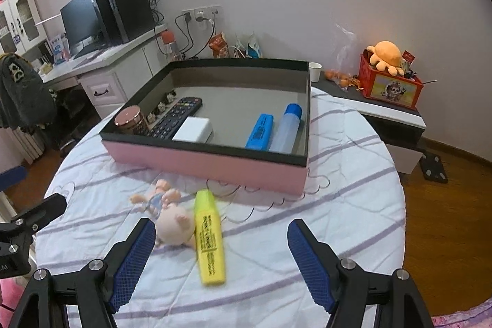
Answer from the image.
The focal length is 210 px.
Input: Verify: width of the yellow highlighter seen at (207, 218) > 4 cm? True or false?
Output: false
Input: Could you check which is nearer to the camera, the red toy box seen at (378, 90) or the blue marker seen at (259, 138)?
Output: It looks like the blue marker is nearer.
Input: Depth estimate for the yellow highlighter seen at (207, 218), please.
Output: Estimated at 21.0 cm.
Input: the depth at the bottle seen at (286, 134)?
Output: Depth: 25.3 cm.
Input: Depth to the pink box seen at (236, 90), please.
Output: Close to 37.9 cm.
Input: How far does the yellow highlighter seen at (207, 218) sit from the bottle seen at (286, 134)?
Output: 13.8 cm or so.
